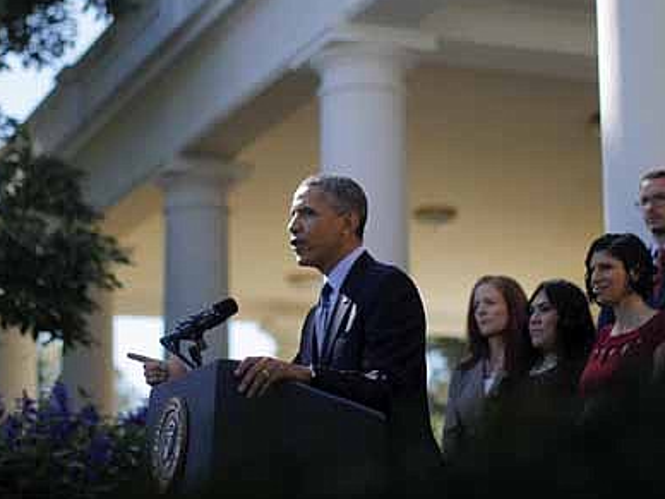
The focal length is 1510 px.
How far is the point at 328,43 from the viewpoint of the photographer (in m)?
11.0

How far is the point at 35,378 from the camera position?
19.1 metres

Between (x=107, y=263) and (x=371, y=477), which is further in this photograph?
(x=107, y=263)

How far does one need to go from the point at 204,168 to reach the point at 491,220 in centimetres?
659

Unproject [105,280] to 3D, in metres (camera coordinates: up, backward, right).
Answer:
(-0.28, -13.72, -2.04)

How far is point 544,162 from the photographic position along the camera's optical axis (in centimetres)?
1691

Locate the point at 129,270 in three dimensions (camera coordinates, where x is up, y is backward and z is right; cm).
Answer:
(-30, -2250, -299)

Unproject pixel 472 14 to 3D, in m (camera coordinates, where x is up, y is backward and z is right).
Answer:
(1.80, -11.52, 1.07)

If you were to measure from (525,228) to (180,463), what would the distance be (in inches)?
650

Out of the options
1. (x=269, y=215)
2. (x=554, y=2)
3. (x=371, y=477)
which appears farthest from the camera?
(x=269, y=215)

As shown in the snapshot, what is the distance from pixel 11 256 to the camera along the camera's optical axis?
11958 mm

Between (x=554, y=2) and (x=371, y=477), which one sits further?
(x=554, y=2)

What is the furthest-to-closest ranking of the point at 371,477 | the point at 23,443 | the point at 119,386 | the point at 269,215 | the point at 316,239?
the point at 119,386, the point at 269,215, the point at 23,443, the point at 316,239, the point at 371,477

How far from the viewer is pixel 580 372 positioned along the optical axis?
625cm

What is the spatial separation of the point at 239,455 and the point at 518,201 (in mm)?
17329

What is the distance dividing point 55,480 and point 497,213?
11792 millimetres

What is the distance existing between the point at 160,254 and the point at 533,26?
10875mm

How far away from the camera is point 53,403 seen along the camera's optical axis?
32.1 feet

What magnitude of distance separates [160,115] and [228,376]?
429 inches

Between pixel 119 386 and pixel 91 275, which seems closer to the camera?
pixel 91 275

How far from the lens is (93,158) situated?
17.1 m

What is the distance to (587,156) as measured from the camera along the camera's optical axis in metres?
16.7

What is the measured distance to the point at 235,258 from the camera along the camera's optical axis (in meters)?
21.9
